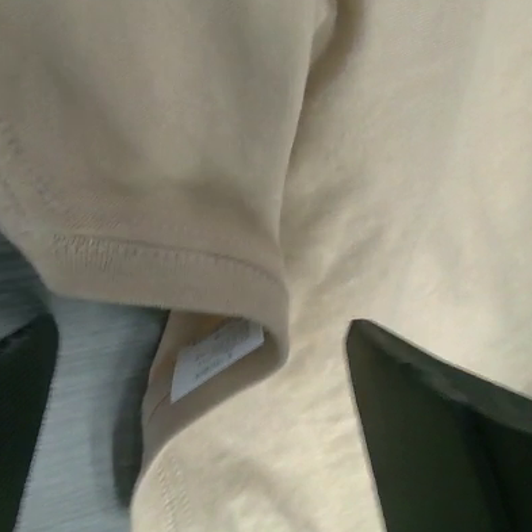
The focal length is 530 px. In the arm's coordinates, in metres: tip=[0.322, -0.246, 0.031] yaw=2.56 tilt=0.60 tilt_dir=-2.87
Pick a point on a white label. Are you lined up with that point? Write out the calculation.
White label: pixel (215, 358)
Spot straight below the gripper: (183, 304)
Gap right in the picture ≈ 0.004 m
Gap up in the picture ≈ -0.012 m
Picture right, in the arm's axes = (cos(yaw), sin(yaw)) = (cos(2.56), sin(2.56)) = (-0.836, 0.549)
Picture up, in the arm's axes = (-sin(yaw), cos(yaw)) = (-0.549, -0.836)
Move = gap right * picture right + gap up * picture up = 0.004 * (-0.836, 0.549) + (-0.012) * (-0.549, -0.836) = (0.003, 0.012) m
Goal = tip + move = (0.322, -0.246) + (0.003, 0.012) = (0.325, -0.234) m
Distance to move = sqrt(0.003^2 + 0.012^2) = 0.012 m
Lined up (within 0.02 m)? 0.012 < 0.02, so yes
